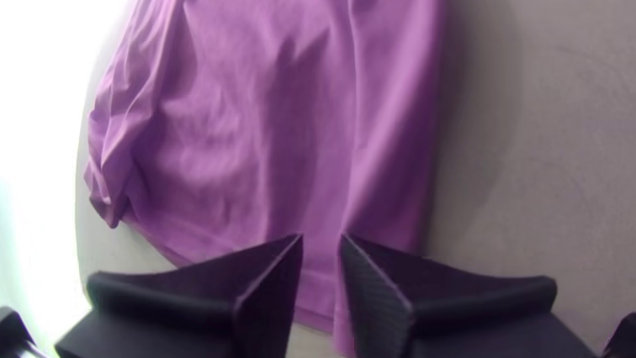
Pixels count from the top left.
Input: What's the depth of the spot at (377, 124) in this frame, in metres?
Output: The depth is 0.119 m.
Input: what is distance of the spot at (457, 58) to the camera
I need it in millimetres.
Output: 109 mm or so.
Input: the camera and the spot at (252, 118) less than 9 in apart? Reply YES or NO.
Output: YES
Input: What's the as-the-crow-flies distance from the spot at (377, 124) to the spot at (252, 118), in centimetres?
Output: Around 7.3 cm.
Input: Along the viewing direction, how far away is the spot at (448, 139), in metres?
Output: It's about 0.113 m away.
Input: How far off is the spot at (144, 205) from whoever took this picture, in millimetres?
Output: 208 mm, roughly.
